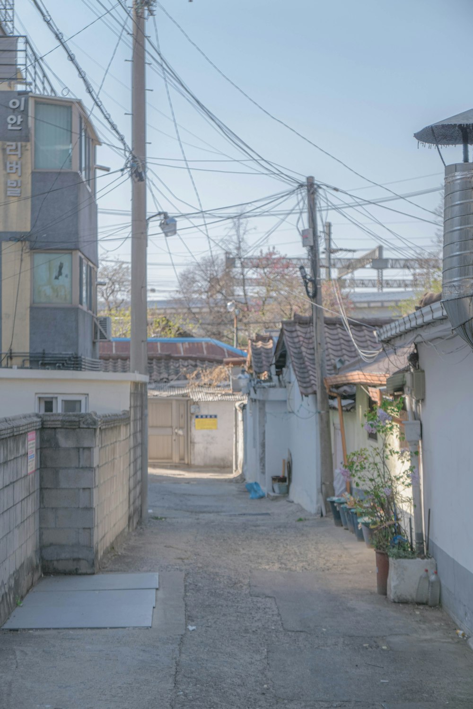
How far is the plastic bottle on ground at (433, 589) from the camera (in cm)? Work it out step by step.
Opposite edges: (435, 571), (433, 607)
True size ≈ 39.0 cm
Size in pixels = √((435 - 433)² + (607 - 571)²) = 36 px
Focal length ≈ 720 px
Distance from the camera = focal length · true size / size in pixels = 720 · 39.0 / 36 = 780.0 cm
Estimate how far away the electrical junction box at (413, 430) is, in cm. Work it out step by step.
Opposite edges: (412, 420), (412, 442)
True size ≈ 26.3 cm
Size in pixels = 442 - 420 = 22 px
Distance from the camera = focal length · true size / size in pixels = 720 · 26.3 / 22 = 860.7 cm
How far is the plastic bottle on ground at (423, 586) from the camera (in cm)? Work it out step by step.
Opposite edges: (425, 568), (422, 604)
True size ≈ 39.4 cm
Size in pixels = √((425 - 422)² + (604 - 568)²) = 36 px
Distance from the camera = focal length · true size / size in pixels = 720 · 39.4 / 36 = 788.0 cm
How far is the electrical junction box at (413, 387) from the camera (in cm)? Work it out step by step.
Opposite edges: (416, 369), (416, 401)
True size ≈ 36.4 cm
Size in pixels = 401 - 369 = 32 px
Distance from the camera = focal length · true size / size in pixels = 720 · 36.4 / 32 = 819.0 cm
